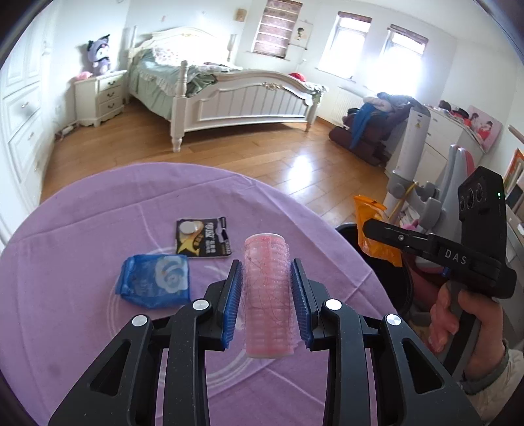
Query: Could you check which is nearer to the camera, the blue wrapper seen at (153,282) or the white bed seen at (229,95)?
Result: The blue wrapper
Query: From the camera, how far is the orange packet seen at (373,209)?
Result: 18.0 centimetres
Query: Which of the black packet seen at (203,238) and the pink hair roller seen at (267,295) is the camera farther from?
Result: The black packet
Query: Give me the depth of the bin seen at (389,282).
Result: 47.4 centimetres
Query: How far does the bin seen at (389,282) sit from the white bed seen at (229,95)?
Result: 164.7 centimetres
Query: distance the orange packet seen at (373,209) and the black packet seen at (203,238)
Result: 19.0 centimetres
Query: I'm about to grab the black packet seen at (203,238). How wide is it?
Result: 6.3 centimetres
